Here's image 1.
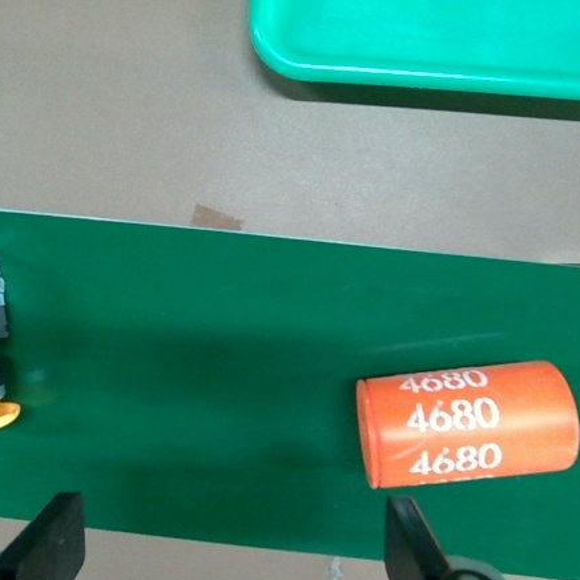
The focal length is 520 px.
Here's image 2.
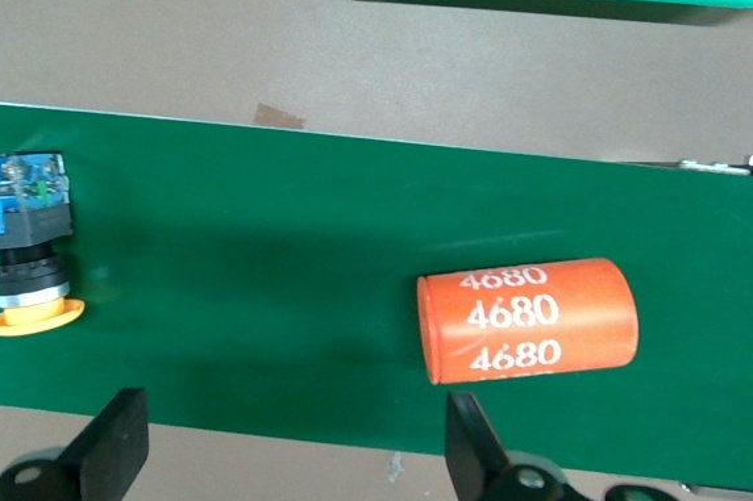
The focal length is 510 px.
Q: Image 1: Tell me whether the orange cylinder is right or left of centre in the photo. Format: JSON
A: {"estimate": "right"}
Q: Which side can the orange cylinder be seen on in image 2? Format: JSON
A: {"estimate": "right"}
